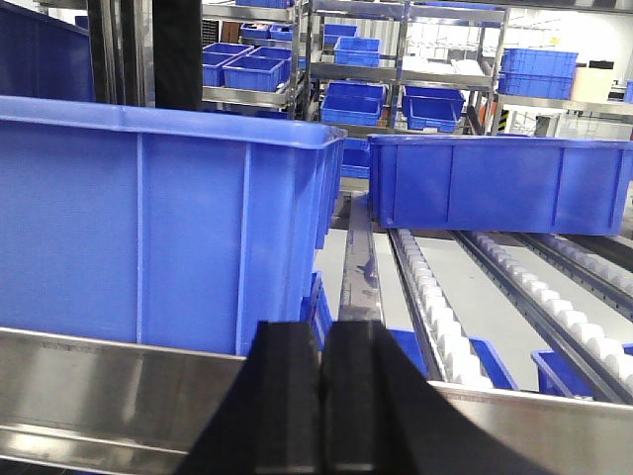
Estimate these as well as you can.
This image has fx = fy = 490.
Prompt: How distant is the large blue bin seen at x=159, y=218 from the spot at x=248, y=266?
Response: 2.5 inches.

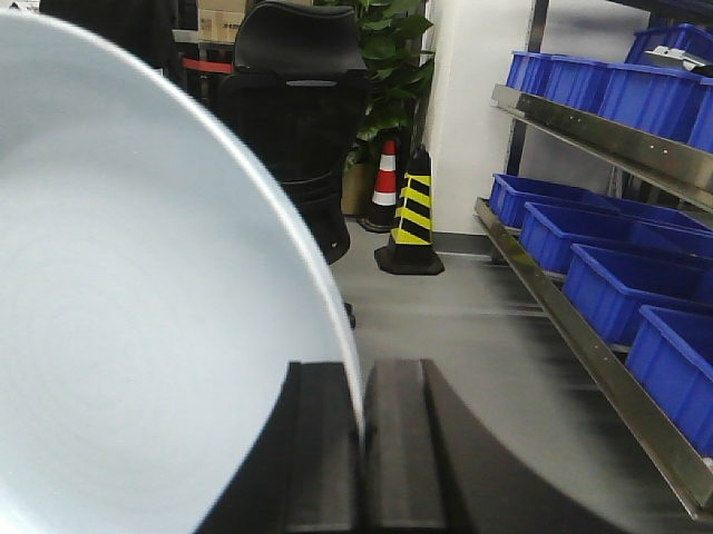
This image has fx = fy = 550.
Prompt: How distant is the black-and-yellow striped cone seen at x=411, y=211 from the spot at x=445, y=35?
Response: 34.1 inches.

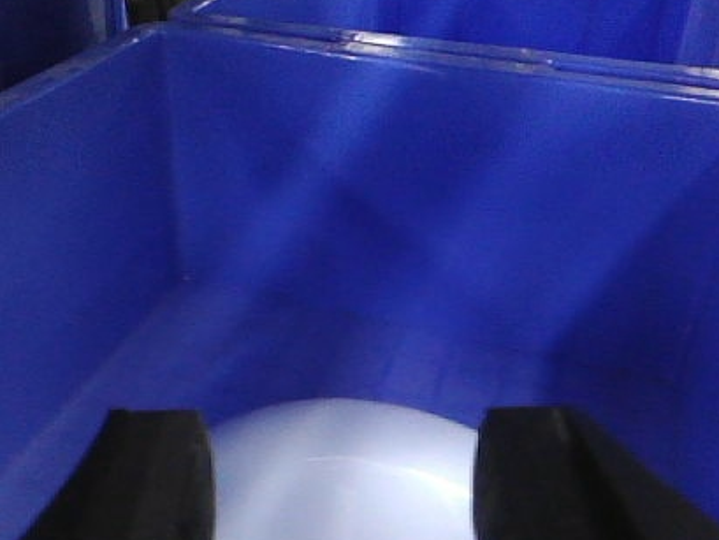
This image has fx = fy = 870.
Prompt: How distant is the plain white plate seen at x=336, y=537 from the deep blue bin seen at x=477, y=238?
Response: 7.8 inches.

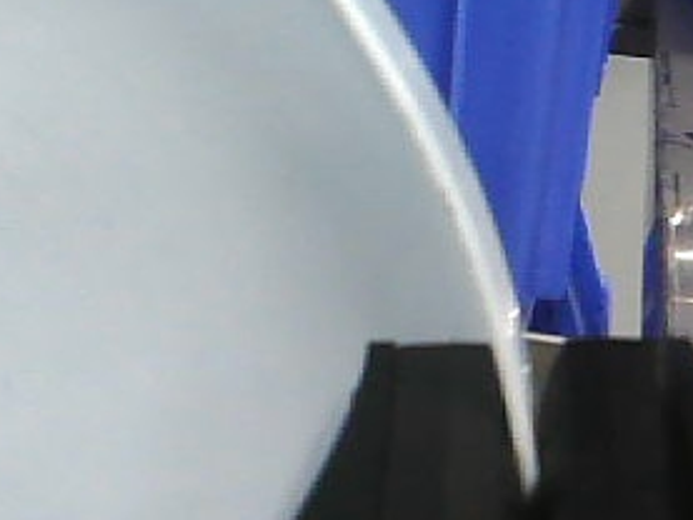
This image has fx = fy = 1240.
Prompt: How distant is the spot at x=13, y=498 from the spot at x=499, y=341?
Response: 3.7 inches.

